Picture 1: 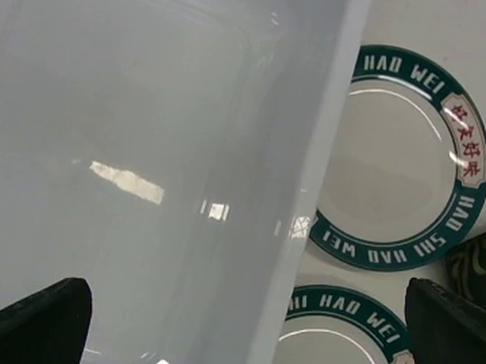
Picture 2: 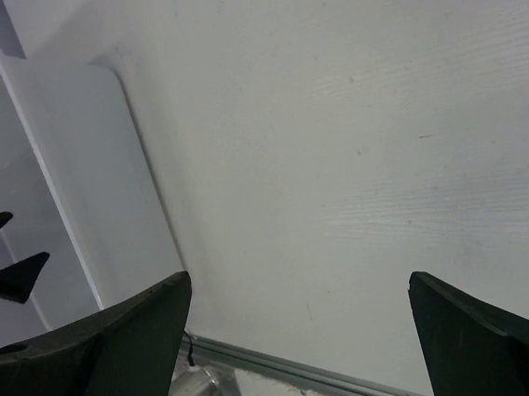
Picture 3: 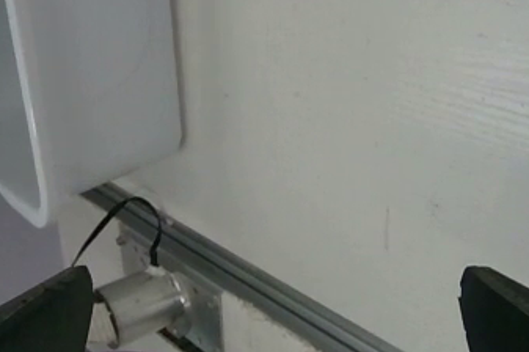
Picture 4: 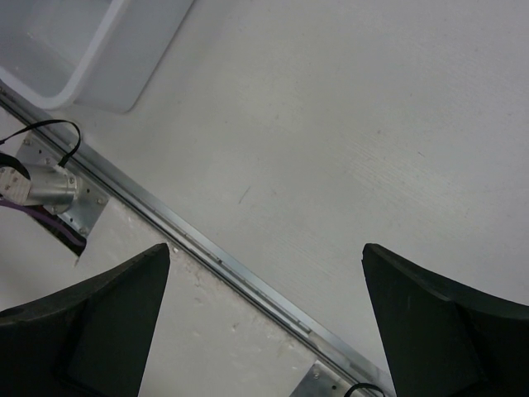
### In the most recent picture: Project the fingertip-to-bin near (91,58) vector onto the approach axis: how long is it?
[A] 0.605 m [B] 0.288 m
B

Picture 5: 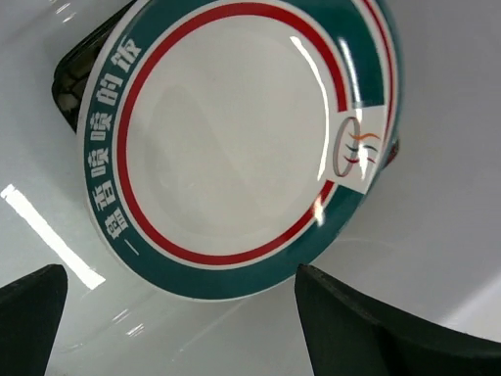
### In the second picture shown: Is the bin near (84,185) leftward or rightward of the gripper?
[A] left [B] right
A

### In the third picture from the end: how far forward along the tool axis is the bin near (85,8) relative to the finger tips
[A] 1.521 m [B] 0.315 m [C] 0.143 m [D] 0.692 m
B

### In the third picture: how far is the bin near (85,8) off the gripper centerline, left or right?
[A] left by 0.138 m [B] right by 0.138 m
A

